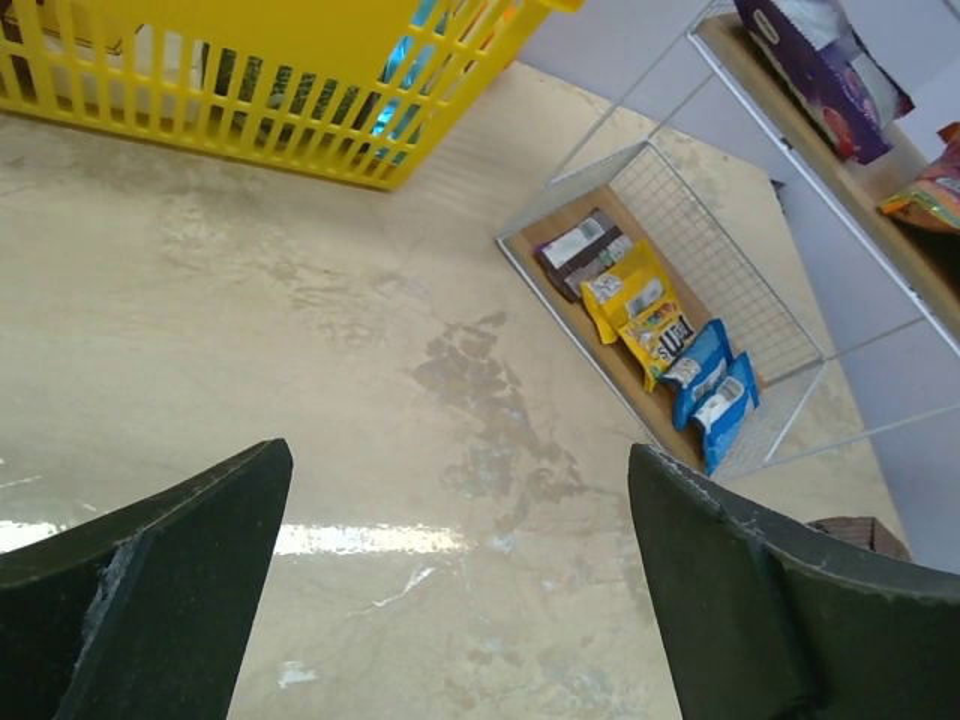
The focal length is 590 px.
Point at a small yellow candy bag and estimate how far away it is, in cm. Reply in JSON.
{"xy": [635, 284], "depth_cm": 57.0}
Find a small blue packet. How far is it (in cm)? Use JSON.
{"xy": [701, 366], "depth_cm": 55.0}
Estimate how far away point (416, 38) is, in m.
0.356
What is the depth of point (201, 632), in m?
0.103
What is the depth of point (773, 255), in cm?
81.3
